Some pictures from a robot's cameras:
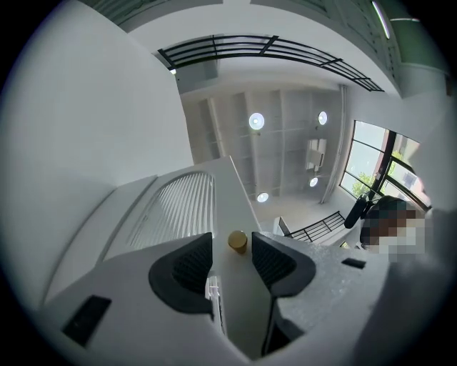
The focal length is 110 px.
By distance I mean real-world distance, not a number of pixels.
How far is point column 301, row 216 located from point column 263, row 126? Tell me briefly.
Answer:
It's about 486 centimeters.
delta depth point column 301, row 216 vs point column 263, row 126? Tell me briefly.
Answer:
Point column 301, row 216 is 107 centimeters farther back.
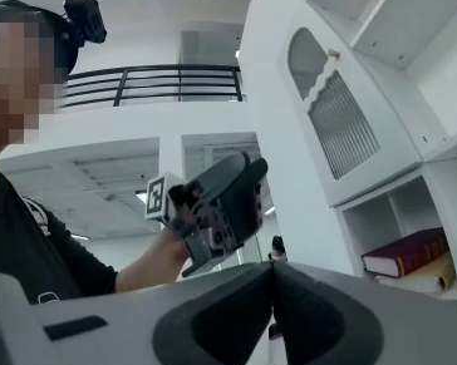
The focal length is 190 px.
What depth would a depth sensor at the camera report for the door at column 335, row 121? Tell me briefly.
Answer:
The depth is 42 centimeters.
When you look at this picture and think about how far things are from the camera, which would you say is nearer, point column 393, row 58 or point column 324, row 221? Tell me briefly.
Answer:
The closer one is point column 393, row 58.
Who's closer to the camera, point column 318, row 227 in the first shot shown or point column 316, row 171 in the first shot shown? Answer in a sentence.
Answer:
Point column 318, row 227 in the first shot shown is the nearer one.
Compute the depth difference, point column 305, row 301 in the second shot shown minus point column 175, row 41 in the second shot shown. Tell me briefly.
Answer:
Depth difference is -284 centimeters.
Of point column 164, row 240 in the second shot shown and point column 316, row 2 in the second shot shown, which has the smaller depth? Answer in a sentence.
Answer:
Pretty sure it's point column 164, row 240 in the second shot shown.
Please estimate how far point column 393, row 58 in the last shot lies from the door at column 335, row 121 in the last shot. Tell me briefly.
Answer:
Around 26 centimeters.
